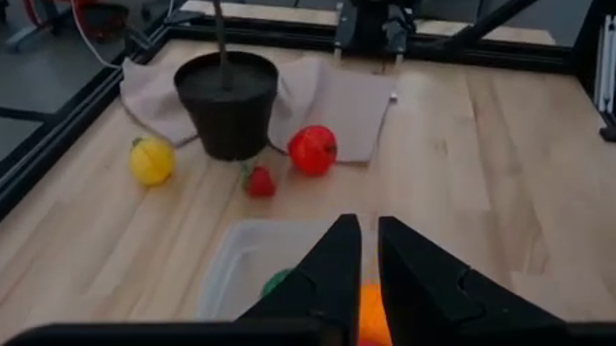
Operator: Which one is farther, camera-wise: the spot at pixel column 157, row 154 or the spot at pixel column 140, row 314?
Robot: spot at pixel column 157, row 154
Operator: Between the spot at pixel column 119, row 42 and the spot at pixel column 492, row 291, how far is it in centimeters? Leave out the unit.
Robot: 289.6
Operator: Guess how far the spot at pixel column 74, row 114 is from the lens. [centimeters] Leave out the unit.
Robot: 59.1
Operator: What's the distance between the spot at pixel column 266, row 107 and the spot at pixel column 74, row 114 in centimeters? Leave out the unit.
Robot: 27.7
Operator: what is distance of the spot at pixel column 119, row 42 to the camera
[centimeters] Leave out the unit.
Robot: 260.5
Operator: Find the distance between the spot at pixel column 318, row 23 and the spot at pixel column 140, row 314. [centimeters] Leave out the unit.
Robot: 61.0
Operator: distance camera the spot at pixel column 266, row 107
[centimeters] Leave out the unit.
Robot: 50.8
